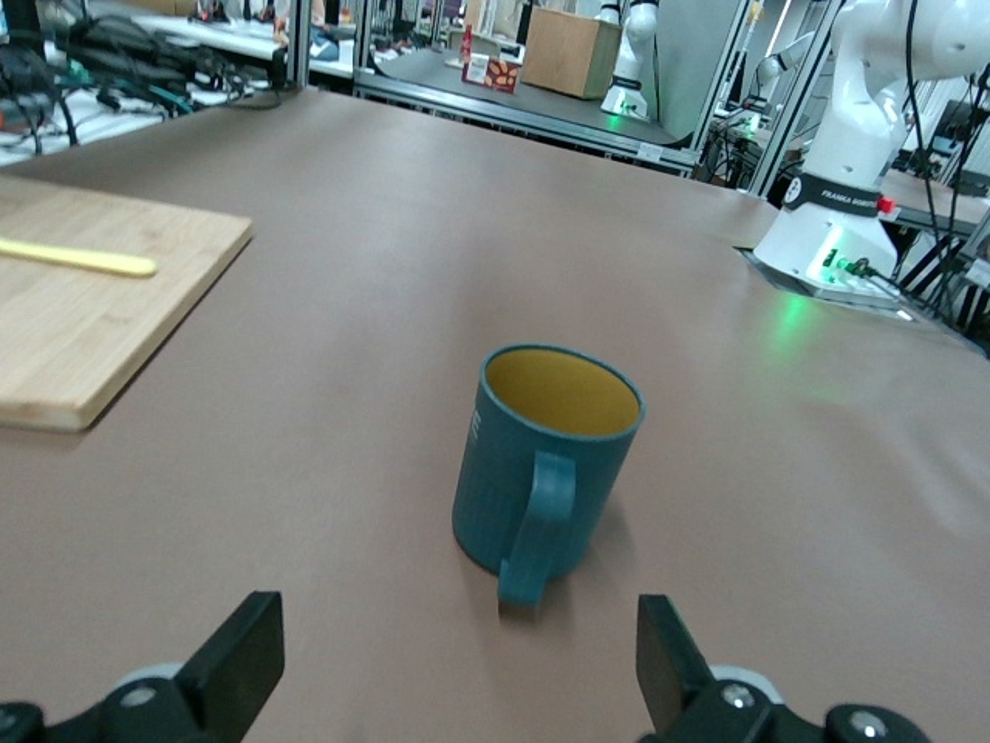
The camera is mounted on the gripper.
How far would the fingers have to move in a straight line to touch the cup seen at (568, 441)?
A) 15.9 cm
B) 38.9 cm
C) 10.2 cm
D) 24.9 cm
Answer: C
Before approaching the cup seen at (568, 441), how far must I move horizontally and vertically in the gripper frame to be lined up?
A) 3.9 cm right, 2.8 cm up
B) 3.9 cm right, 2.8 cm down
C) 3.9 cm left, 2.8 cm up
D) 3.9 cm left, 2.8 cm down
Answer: A
